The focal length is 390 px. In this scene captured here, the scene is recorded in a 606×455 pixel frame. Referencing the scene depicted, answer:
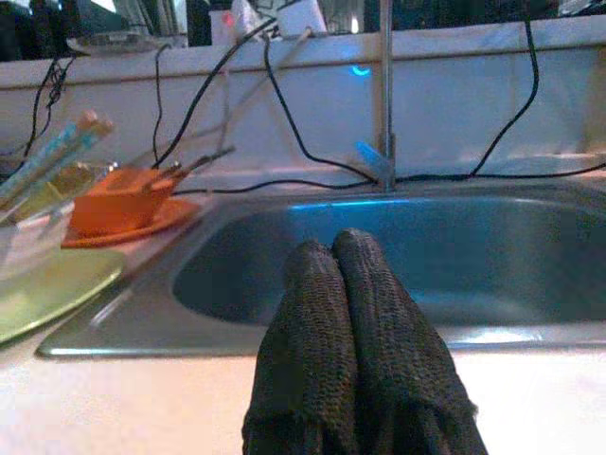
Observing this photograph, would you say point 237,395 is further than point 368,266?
Yes

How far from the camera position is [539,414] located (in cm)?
15.7

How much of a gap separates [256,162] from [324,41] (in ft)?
0.705

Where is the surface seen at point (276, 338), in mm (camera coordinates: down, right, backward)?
(20, -5, -69)

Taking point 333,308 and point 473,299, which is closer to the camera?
point 333,308

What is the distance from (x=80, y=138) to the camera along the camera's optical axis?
0.586 feet

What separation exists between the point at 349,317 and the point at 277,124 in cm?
57.6

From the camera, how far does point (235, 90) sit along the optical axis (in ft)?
1.961

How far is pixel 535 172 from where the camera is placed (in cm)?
61.3

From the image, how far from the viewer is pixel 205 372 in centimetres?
19.8

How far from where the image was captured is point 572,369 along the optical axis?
180mm

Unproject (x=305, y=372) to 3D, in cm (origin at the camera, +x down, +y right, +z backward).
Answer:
(2.2, 0.0, -5.8)

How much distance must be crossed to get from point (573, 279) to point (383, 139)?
12.16 inches

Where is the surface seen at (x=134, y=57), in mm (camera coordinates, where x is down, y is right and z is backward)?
(-265, -266, -590)

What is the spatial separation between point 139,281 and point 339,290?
0.939 feet

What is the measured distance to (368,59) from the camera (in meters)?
0.574

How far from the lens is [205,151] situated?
0.632 meters

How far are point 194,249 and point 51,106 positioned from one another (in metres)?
0.441

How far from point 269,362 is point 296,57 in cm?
58.0

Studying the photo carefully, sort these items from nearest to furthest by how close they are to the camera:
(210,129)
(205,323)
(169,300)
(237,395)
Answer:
(237,395) < (205,323) < (169,300) < (210,129)

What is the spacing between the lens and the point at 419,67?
1.899 feet

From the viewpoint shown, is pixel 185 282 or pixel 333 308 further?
pixel 185 282

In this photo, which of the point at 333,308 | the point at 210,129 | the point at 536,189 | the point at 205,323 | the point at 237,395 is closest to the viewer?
the point at 333,308
